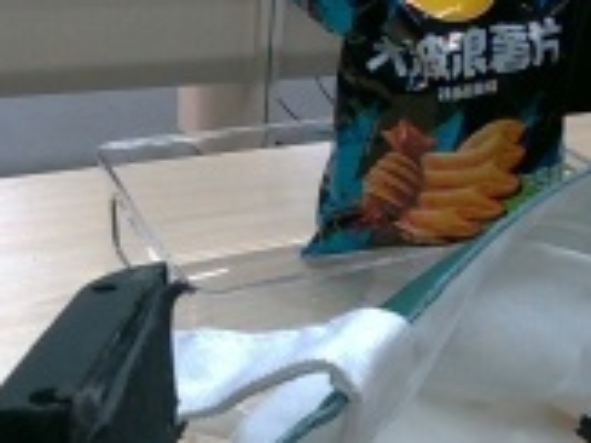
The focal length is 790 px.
In three-dimensional space, how far apart are the surface at column 280, row 38 and the surface at column 74, row 154?
73.7 cm
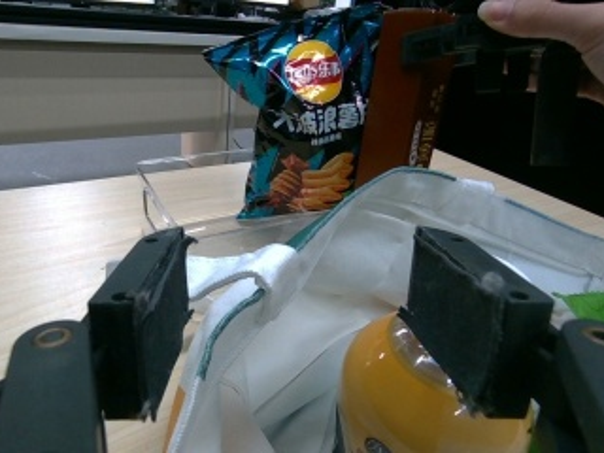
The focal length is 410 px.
In three-dimensional space, how far apart are the surface at column 59, row 138 and the surface at column 512, row 40?
156.8 cm
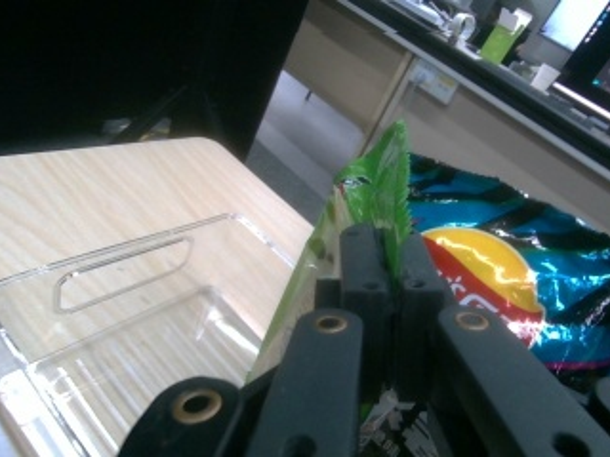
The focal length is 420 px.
In three-dimensional space, how far apart are the surface at column 576, row 115 and the surface at column 67, row 358?
159.1 cm
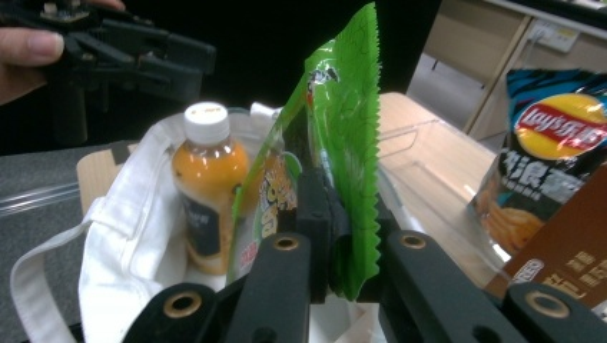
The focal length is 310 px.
In three-dimensional space, how far apart are the surface at column 355, row 33 and the surface at column 196, row 193?
18.1 cm
